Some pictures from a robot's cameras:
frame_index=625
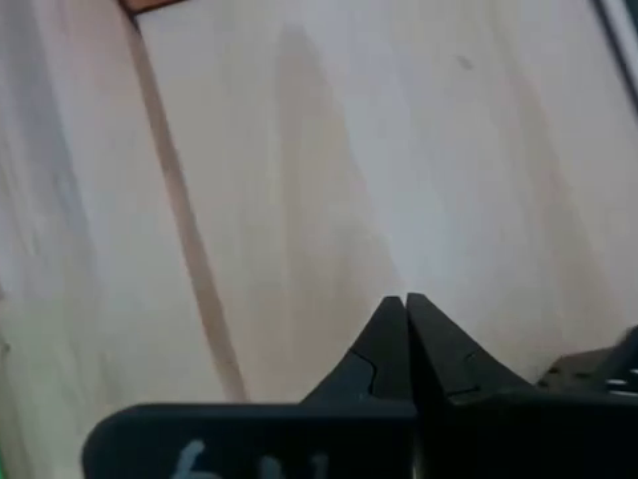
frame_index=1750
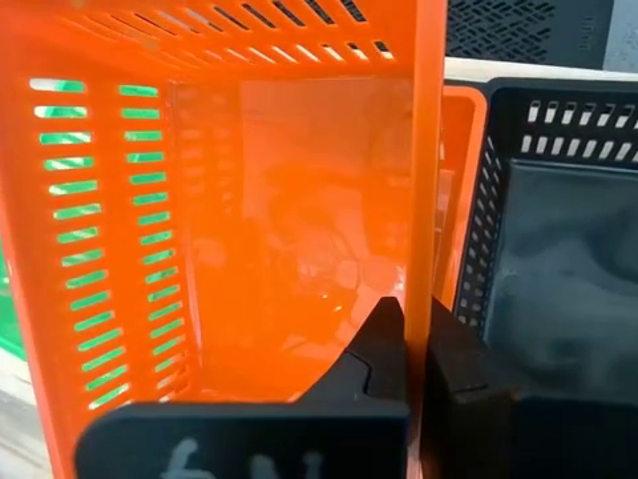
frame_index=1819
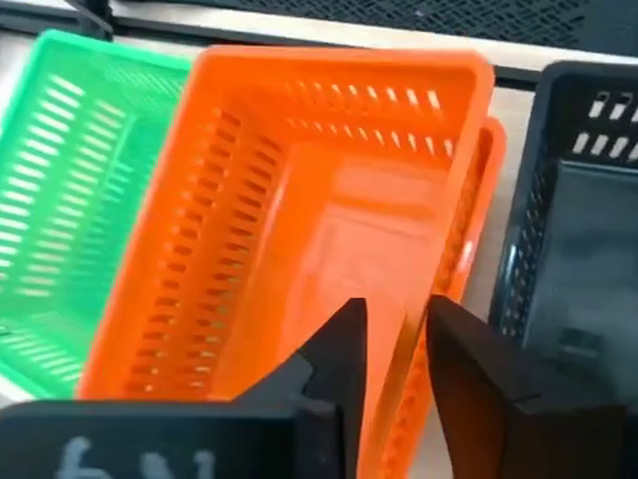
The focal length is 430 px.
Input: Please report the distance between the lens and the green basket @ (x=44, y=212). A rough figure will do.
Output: approx. 247 mm
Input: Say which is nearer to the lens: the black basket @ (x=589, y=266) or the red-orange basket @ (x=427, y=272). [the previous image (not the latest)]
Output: the red-orange basket
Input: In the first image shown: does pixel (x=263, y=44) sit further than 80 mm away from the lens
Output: yes
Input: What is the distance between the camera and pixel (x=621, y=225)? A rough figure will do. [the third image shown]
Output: approx. 172 mm
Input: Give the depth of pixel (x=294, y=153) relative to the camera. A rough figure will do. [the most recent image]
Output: approx. 193 mm
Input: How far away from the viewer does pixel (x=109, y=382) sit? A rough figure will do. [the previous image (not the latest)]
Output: approx. 158 mm
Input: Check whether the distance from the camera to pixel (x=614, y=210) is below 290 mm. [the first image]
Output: yes
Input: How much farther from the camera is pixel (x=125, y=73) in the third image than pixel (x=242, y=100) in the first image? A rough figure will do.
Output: 38 mm
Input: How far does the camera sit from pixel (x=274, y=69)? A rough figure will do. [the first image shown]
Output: approx. 181 mm
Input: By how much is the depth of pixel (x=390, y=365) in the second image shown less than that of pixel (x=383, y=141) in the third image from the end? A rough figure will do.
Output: 108 mm
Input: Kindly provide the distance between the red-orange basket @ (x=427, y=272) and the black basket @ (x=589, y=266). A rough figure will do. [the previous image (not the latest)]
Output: approx. 167 mm
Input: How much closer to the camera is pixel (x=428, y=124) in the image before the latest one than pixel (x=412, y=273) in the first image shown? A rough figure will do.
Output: 102 mm
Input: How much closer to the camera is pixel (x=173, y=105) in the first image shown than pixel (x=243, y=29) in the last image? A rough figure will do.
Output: 119 mm
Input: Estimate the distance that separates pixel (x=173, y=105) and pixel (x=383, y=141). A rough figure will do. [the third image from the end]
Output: approx. 88 mm
